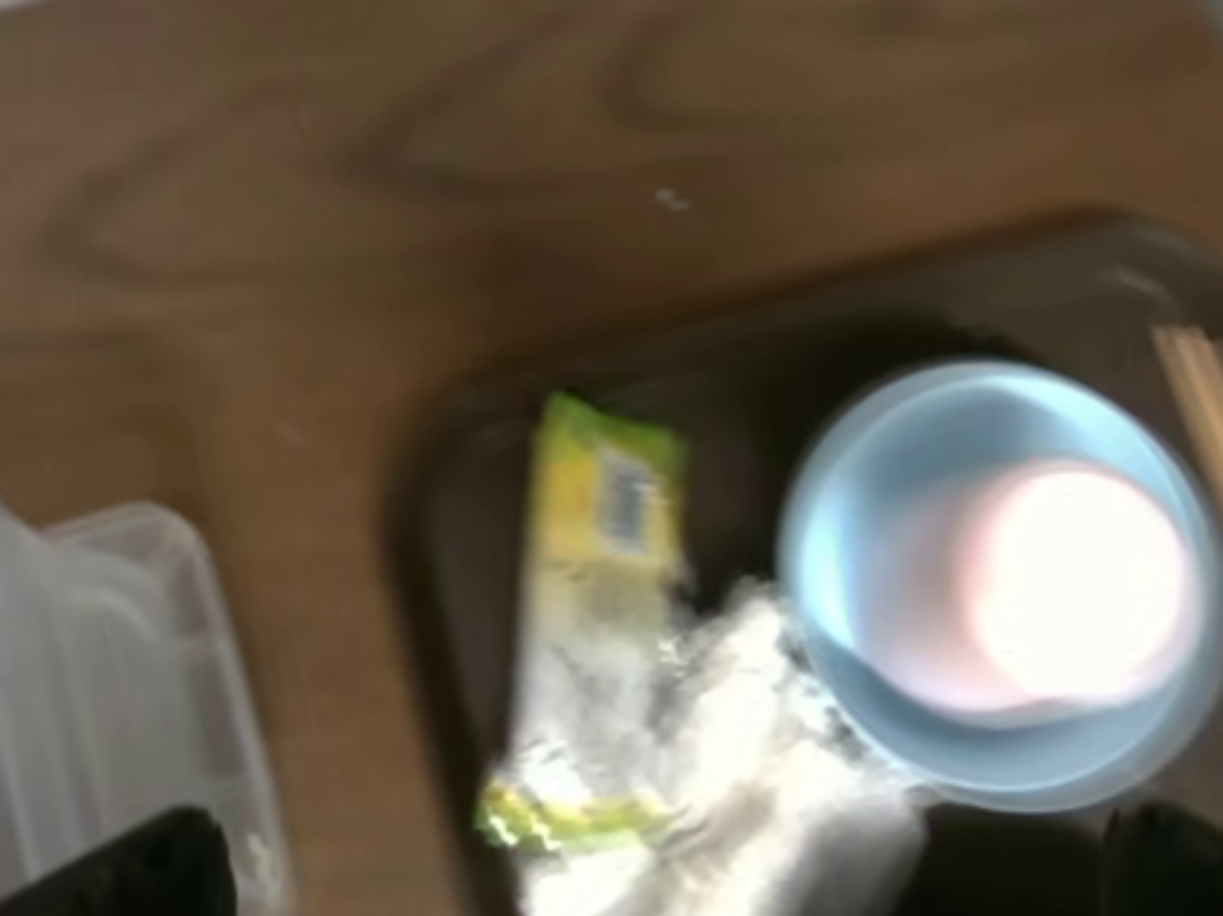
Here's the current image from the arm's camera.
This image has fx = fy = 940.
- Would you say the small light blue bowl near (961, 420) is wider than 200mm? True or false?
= false
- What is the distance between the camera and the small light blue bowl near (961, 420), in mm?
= 272
